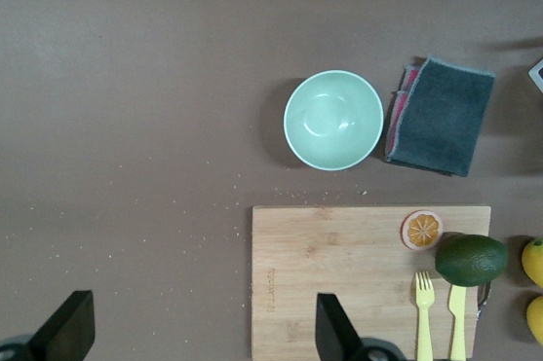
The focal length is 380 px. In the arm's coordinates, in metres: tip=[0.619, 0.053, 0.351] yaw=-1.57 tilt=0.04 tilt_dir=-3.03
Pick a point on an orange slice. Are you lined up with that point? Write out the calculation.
Orange slice: pixel (422, 227)
Going straight down, the gripper lands at: (221, 168)
Offset right in the picture: about 0.273 m
Offset up in the picture: about -0.081 m
Picture right, in the arm's axes = (cos(yaw), sin(yaw)) = (cos(-1.57), sin(-1.57)) = (0.001, -1.000)
Picture up, in the arm's axes = (-sin(yaw), cos(yaw)) = (1.000, 0.001)
Move = offset right * picture right + offset up * picture up = 0.273 * (0.001, -1.000) + (-0.081) * (1.000, 0.001) = (-0.081, -0.273) m
New position = tip + move = (0.619, 0.053) + (-0.081, -0.273) = (0.538, -0.220) m
Distance to move = sqrt((-0.081)^2 + (-0.273)^2) = 0.285 m
Lined up (within 0.02 m)? 0.285 >= 0.02, so no
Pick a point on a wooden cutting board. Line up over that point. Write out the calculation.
Wooden cutting board: pixel (344, 251)
Going straight down, the gripper lands at: (221, 168)
Offset right in the picture: about 0.168 m
Offset up in the picture: about -0.116 m
Picture right, in the arm's axes = (cos(yaw), sin(yaw)) = (cos(-1.57), sin(-1.57)) = (0.001, -1.000)
Picture up, in the arm's axes = (-sin(yaw), cos(yaw)) = (1.000, 0.001)
Move = offset right * picture right + offset up * picture up = 0.168 * (0.001, -1.000) + (-0.116) * (1.000, 0.001) = (-0.116, -0.168) m
New position = tip + move = (0.619, 0.053) + (-0.116, -0.168) = (0.503, -0.115) m
Distance to move = sqrt((-0.116)^2 + (-0.168)^2) = 0.204 m
Lined up before moving (within 0.02 m)? 0.204 >= 0.02, so no
